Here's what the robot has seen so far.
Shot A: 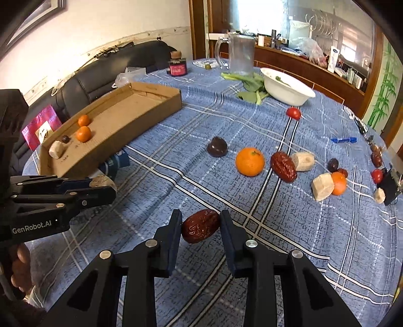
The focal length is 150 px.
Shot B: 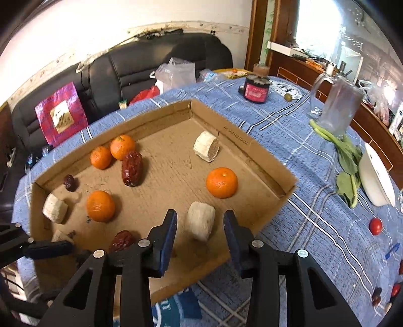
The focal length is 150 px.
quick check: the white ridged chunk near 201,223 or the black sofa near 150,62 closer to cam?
the white ridged chunk
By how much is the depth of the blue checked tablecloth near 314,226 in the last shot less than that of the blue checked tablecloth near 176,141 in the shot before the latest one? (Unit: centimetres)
8.3 centimeters
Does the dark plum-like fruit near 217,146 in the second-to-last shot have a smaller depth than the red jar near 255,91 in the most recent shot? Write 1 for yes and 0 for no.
1
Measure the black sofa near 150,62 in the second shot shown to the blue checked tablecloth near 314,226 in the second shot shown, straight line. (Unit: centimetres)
~110.0 centimeters
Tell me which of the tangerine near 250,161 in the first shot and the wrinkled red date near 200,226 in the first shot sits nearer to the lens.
the wrinkled red date
